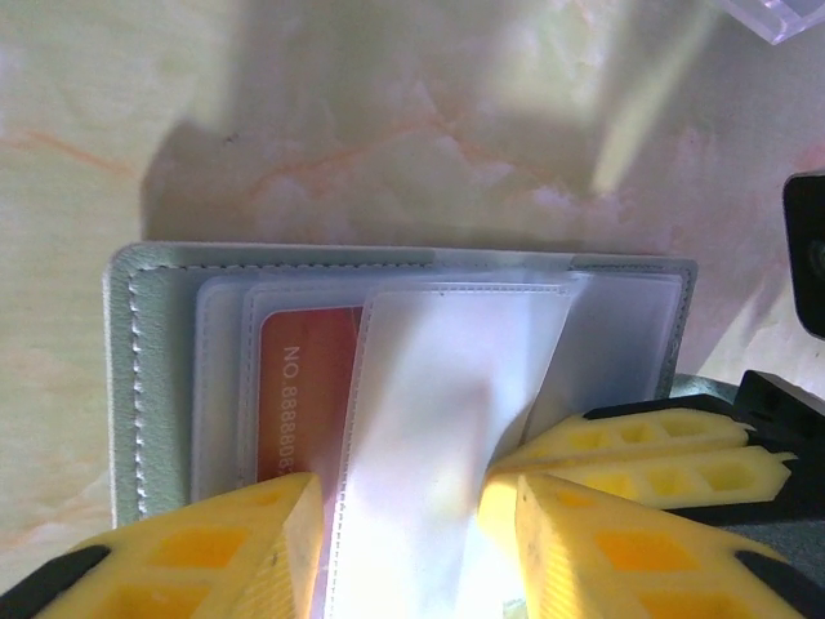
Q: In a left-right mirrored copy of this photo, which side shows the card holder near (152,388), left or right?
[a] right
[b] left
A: a
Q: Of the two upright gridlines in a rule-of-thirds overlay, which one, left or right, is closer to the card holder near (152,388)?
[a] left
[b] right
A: a
